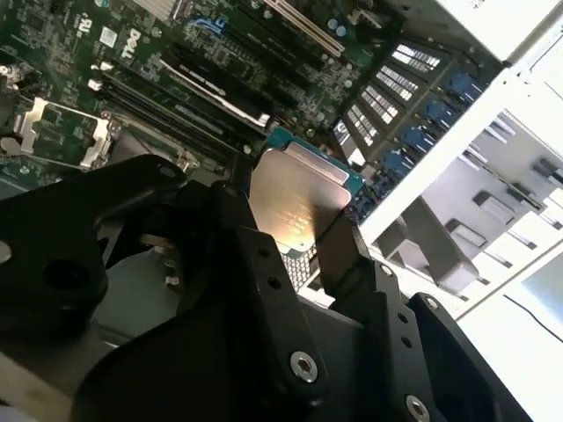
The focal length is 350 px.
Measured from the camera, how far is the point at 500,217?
427mm

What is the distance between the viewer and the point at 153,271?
15.34 inches

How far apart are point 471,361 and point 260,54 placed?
0.950 ft

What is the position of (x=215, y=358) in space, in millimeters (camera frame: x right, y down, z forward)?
(-12, 28, 66)

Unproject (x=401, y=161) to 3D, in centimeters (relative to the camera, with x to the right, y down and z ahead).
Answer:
(8.2, -3.3, 23.5)

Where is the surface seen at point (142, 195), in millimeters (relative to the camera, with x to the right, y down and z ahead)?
(-36, -4, 91)

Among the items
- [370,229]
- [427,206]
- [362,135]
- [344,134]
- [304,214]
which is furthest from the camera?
[427,206]

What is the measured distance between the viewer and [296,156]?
0.442 ft

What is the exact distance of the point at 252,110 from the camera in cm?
26.7

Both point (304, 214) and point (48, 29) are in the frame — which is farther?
point (48, 29)

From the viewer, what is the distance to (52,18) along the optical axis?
0.29 metres

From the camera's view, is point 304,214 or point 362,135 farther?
point 362,135

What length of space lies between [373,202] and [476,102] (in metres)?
0.09

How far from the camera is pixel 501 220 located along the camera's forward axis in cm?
42.9

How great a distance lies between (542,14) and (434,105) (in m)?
0.07

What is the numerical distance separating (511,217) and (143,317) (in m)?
0.44

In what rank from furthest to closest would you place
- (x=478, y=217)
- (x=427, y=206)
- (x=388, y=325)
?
1. (x=478, y=217)
2. (x=427, y=206)
3. (x=388, y=325)

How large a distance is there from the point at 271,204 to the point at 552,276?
0.63 metres

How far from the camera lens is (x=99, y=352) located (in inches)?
2.38

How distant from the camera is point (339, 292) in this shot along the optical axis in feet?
0.41

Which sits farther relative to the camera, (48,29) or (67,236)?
(48,29)

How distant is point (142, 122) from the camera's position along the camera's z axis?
33.7 cm

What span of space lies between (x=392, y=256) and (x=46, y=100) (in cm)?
41.7
